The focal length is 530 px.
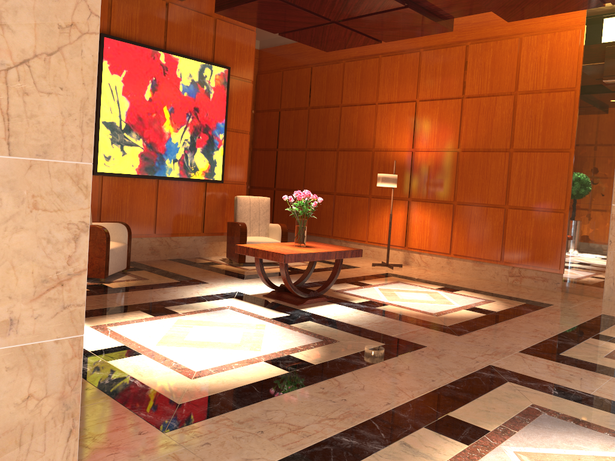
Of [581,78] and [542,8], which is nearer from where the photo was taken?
[542,8]

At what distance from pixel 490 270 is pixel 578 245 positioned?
49.2 inches

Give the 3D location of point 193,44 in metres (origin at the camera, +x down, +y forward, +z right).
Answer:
(-2.33, 7.53, -1.62)

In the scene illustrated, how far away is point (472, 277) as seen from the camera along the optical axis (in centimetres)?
780

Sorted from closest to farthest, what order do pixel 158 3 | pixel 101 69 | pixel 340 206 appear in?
pixel 101 69 < pixel 158 3 < pixel 340 206

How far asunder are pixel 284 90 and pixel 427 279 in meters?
5.19

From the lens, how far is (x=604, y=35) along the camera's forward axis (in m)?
6.74

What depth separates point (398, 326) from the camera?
4.63 m

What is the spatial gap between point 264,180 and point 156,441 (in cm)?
885

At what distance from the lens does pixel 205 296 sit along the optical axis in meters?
5.30

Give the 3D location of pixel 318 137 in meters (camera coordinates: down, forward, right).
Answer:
(-1.35, 10.02, 0.21)

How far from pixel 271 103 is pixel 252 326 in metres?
7.32

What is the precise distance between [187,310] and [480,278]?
474cm

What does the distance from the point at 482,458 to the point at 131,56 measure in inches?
243

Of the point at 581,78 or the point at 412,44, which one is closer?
the point at 581,78

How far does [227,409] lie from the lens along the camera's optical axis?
2719 millimetres

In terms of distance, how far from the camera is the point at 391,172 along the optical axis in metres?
8.89

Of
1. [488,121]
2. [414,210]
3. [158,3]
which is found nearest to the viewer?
[158,3]

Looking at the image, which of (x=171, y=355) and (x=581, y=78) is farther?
(x=581, y=78)

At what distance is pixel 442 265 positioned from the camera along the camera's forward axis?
826 cm

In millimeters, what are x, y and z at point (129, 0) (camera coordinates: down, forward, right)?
(-2663, 6799, -2275)

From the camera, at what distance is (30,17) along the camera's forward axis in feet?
5.41

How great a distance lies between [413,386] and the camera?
10.6 feet
